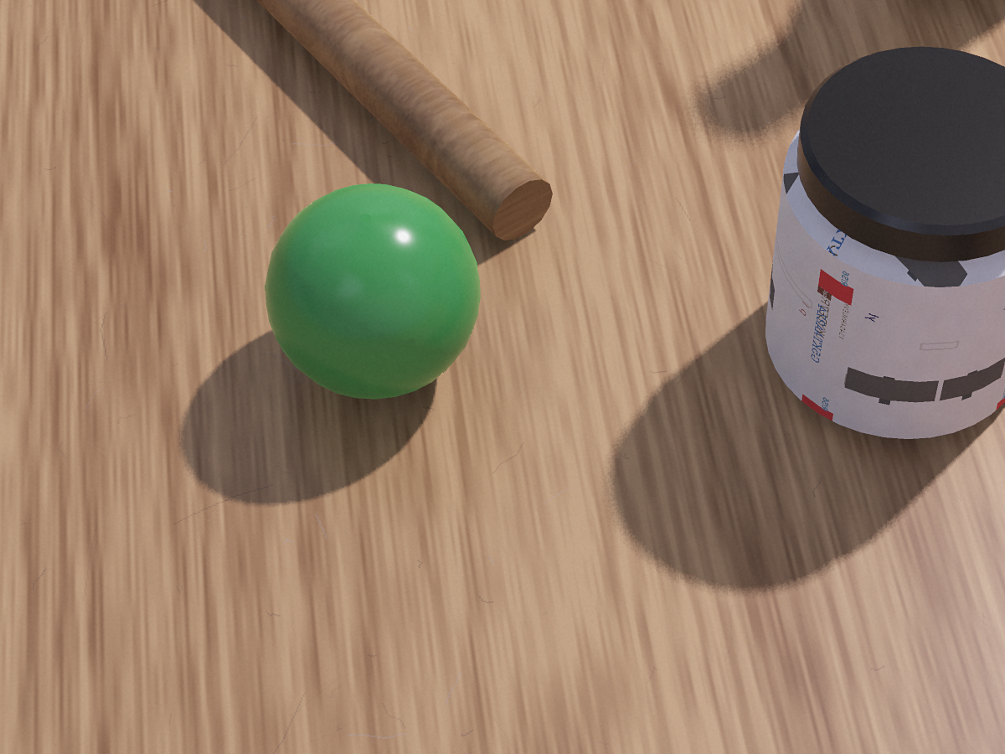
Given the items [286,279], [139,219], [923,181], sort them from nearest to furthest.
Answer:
[923,181], [286,279], [139,219]

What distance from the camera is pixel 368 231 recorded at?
64.0 centimetres

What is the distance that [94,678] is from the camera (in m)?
0.623

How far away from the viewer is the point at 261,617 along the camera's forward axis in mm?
635

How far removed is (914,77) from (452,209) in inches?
6.90

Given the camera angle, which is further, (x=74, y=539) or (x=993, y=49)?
(x=993, y=49)

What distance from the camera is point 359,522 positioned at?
655mm

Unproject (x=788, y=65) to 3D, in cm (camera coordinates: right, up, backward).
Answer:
(10.3, 11.2, -77.7)

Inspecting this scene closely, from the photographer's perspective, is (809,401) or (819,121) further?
(809,401)

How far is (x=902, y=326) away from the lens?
2.045ft

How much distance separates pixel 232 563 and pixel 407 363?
0.080 m

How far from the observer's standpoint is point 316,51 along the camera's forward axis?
0.766 m

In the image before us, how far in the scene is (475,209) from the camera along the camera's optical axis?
2.354 feet

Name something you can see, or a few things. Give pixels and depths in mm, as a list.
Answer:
- jar [895,245]: 604 mm

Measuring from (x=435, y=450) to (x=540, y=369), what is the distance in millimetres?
46

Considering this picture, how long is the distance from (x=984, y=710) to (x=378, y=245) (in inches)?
8.67

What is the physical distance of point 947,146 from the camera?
615 mm

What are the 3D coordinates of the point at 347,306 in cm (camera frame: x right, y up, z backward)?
(-4.6, 2.1, -63.7)
